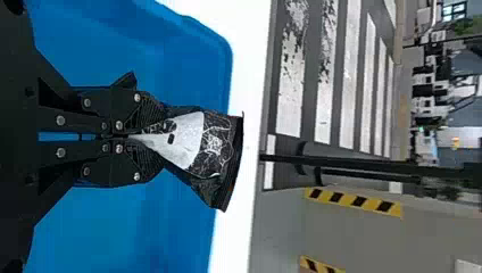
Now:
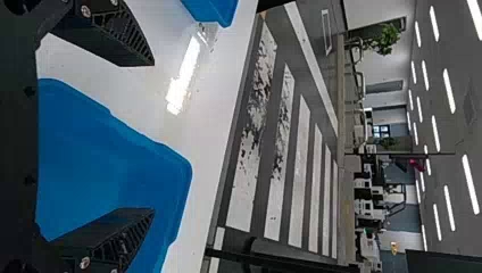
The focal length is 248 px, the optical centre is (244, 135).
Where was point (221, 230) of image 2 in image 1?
[271, 137]
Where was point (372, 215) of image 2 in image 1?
[432, 112]
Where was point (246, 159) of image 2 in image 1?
[289, 64]
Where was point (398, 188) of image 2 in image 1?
[469, 79]
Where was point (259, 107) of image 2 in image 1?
[300, 1]
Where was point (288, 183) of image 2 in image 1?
[337, 86]
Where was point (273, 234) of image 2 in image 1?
[323, 138]
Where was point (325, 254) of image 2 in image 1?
[377, 154]
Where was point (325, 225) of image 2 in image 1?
[378, 126]
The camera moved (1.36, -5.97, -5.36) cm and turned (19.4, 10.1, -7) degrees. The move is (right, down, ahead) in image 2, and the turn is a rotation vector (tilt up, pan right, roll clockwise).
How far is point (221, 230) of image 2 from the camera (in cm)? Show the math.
In image 1: (271, 137)
Lens distortion: small
With the camera's turn undone = (271, 137) rotated by (-19.4, -10.1, 7) degrees = (221, 225)
Parallax in y = 225 − 230 = -5 px, too small to triangulate
Depth ≈ 186.7 cm
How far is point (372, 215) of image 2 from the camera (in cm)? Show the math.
In image 1: (432, 112)
Lens distortion: small
With the camera's turn undone = (432, 112) rotated by (-19.4, -10.1, 7) degrees = (373, 215)
Parallax in x = 373 − 372 = 1 px, too small to triangulate
Depth ≈ 857.9 cm
